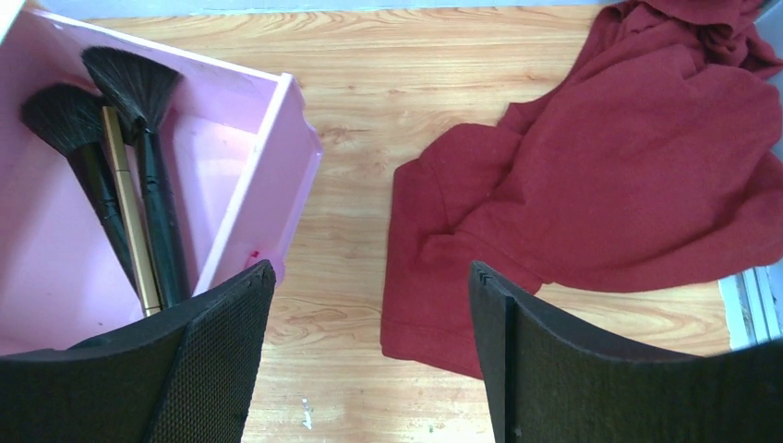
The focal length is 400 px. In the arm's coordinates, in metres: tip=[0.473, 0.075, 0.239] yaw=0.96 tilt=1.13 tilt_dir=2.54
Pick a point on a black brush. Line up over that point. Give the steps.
Black brush: pixel (137, 83)
Spot straight below the gripper: (388, 303)
Gap right in the image: about -0.113 m
Gap up in the image: about 0.090 m
Image right, in the arm's axes = (cos(yaw), sin(yaw)) = (cos(0.96), sin(0.96)) = (0.574, 0.819)
Image up, in the arm's axes = (-sin(yaw), cos(yaw)) = (-0.819, 0.574)
Move = gap right * image right + gap up * image up = -0.113 * (0.574, 0.819) + 0.090 * (-0.819, 0.574) = (-0.139, -0.041) m
Target = tip + move = (0.473, 0.075) + (-0.139, -0.041) = (0.334, 0.034) m
Length of the move = sqrt((-0.139)^2 + (-0.041)^2) = 0.145 m
Lined up before moving (within 0.02 m)? 0.145 >= 0.02, so no
